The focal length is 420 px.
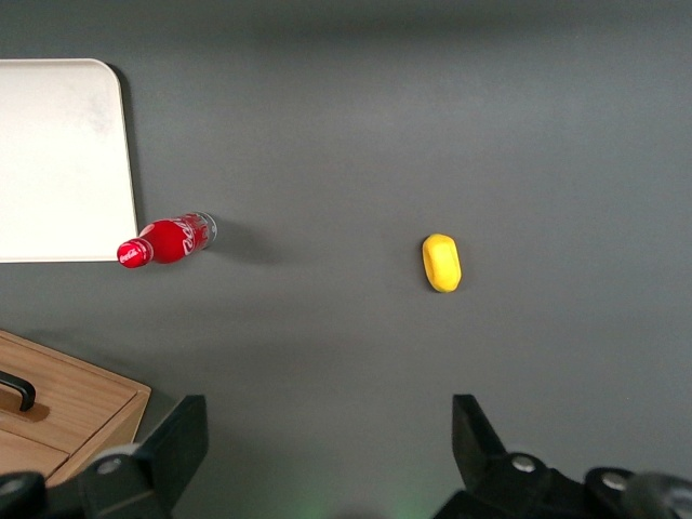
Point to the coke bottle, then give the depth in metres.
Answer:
(162, 241), 0.451 metres

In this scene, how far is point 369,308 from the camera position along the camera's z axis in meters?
0.615

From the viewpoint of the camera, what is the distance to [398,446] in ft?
2.174

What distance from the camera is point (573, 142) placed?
0.570 metres

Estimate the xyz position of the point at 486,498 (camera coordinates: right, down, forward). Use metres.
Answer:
(0.025, 0.045, 0.078)

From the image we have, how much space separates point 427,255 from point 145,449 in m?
0.491

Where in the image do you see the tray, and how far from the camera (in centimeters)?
(53, 163), 57.2 centimeters

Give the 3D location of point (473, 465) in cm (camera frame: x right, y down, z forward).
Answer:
(3.3, 5.5, 11.1)

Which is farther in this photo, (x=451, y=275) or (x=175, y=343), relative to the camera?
(x=175, y=343)

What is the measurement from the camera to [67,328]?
24.46 inches

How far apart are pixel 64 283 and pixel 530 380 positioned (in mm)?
716

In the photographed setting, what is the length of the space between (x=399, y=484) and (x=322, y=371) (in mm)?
237

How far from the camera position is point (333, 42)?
0.542 metres

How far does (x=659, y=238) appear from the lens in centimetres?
59.7

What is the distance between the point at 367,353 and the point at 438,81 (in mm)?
397

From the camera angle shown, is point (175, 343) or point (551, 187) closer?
point (551, 187)

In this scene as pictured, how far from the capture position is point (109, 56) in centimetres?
54.4

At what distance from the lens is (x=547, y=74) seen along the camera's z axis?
1.809 ft
